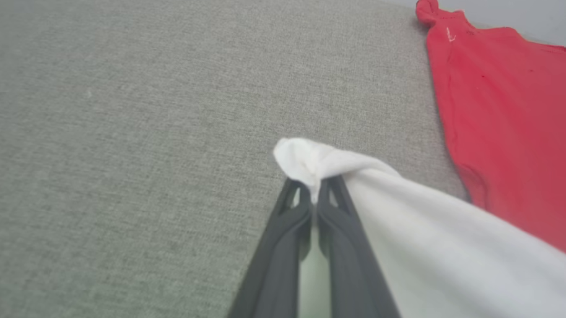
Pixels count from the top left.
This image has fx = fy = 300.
How far away from the viewer does pixel x=542, y=73 sit in mm? Answer: 233
whats closer to the camera pixel x=246, y=46 or pixel x=133, y=114 Answer: pixel x=133, y=114
What is the range offset of pixel x=417, y=154 behind pixel x=150, y=312 in mm? Answer: 47
Need depth of pixel x=363, y=62 from the camera. (in mm) Answer: 222
